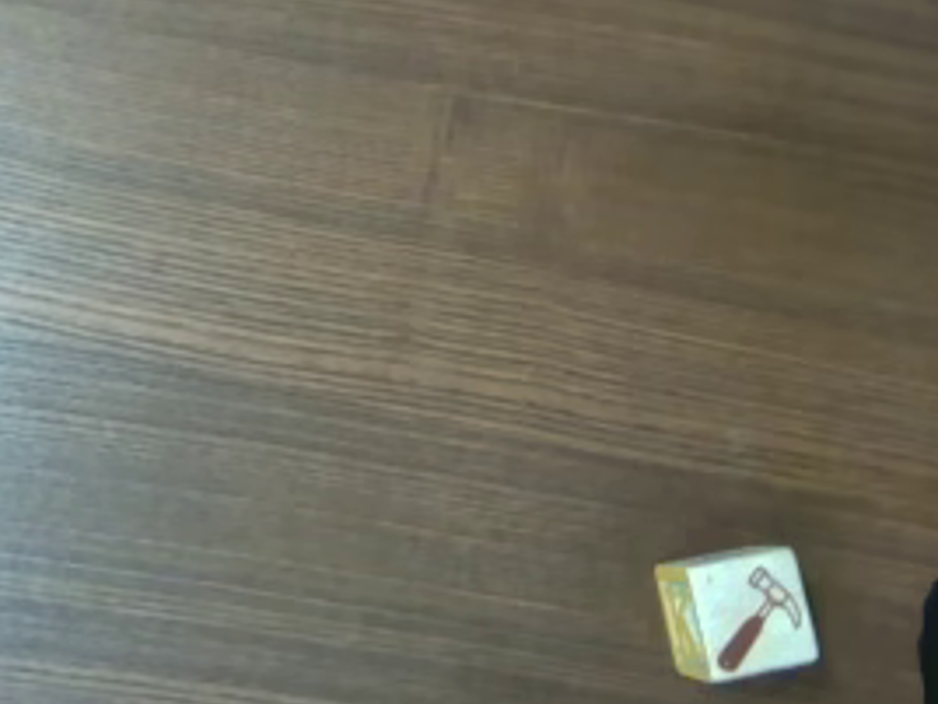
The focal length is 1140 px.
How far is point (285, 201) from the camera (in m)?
0.349
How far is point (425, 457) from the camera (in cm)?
33.0
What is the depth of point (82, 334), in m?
0.332
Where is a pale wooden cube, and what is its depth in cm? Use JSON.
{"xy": [736, 600], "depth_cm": 29.8}
